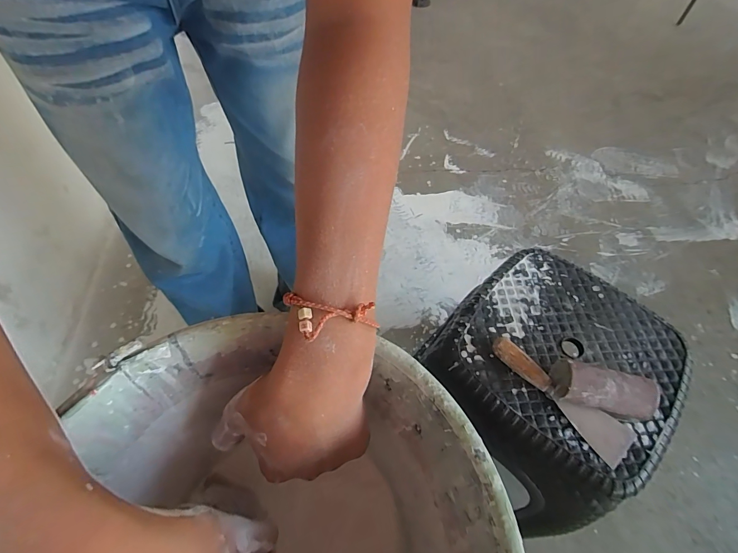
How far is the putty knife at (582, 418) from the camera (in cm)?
42.3
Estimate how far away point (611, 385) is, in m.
0.389
